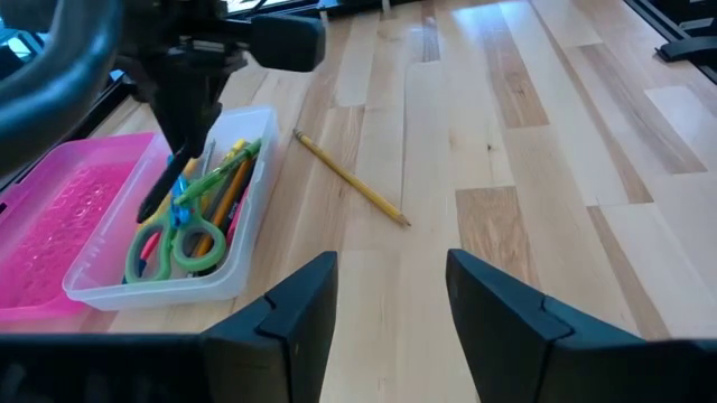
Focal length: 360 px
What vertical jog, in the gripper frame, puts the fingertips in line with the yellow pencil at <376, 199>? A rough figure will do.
0.04 m down
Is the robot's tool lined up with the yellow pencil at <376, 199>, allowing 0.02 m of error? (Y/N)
N
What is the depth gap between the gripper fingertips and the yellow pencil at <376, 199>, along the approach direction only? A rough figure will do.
about 0.19 m
